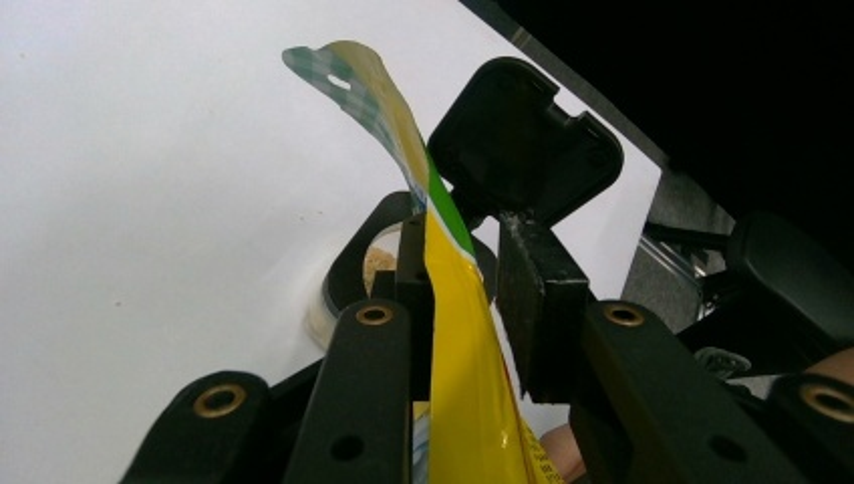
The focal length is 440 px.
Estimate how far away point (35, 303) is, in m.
0.21
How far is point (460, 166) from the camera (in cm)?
21.2
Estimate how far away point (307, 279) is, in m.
0.27
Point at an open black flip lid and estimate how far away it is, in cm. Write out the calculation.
Position in the image: (524, 142)
Opposite edges: (453, 106), (577, 209)
Size in pixels = sqrt((577 - 453)^2 + (209 - 106)^2) = 161 px
Real size ≈ 7.3 cm
Depth = focal length * real size / size in pixels = 440 * 7.3 / 161 = 20.0 cm
